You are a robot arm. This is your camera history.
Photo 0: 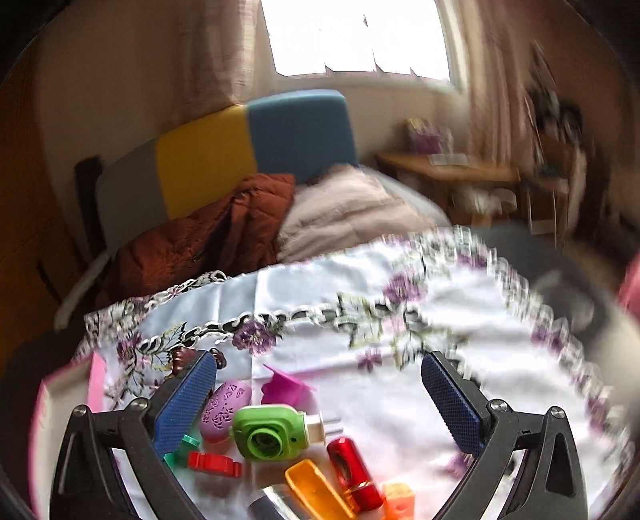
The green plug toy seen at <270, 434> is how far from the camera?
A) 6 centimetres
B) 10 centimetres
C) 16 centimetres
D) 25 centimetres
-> C
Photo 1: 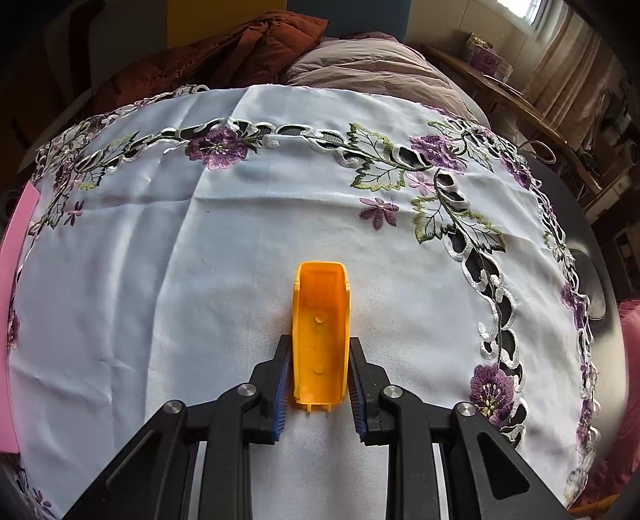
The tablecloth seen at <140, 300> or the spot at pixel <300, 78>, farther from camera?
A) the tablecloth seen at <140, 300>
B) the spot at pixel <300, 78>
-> B
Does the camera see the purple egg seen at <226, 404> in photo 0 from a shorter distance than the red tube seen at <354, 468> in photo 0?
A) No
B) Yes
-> A
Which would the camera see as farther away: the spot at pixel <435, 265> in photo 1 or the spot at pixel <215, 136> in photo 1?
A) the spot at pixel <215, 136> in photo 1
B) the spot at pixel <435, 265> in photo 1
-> A
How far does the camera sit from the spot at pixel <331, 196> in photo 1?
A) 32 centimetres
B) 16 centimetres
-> B
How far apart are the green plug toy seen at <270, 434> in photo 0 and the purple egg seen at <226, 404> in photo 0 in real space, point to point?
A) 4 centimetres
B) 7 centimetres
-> B
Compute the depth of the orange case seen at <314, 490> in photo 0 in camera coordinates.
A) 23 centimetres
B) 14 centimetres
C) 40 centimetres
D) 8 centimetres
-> B
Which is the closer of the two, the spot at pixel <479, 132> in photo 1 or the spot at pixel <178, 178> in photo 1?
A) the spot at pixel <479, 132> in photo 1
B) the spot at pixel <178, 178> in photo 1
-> B
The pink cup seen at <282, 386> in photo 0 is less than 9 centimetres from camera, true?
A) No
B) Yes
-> A
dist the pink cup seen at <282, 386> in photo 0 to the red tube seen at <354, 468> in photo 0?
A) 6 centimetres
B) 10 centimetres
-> B
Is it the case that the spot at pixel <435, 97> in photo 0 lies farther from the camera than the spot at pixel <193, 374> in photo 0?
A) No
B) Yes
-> B
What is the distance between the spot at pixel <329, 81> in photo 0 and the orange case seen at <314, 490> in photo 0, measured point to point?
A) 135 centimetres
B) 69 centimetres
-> A
